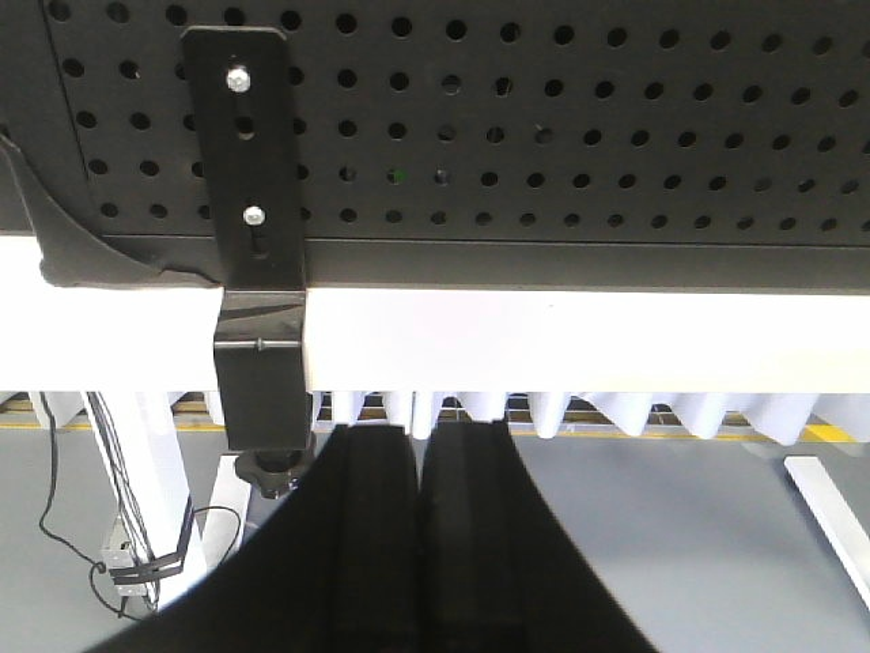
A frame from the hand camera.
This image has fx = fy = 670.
How wide is the black bracket @ column 237, row 67 from the gripper's point of view? A rough figure will do. Answer: 3 centimeters.
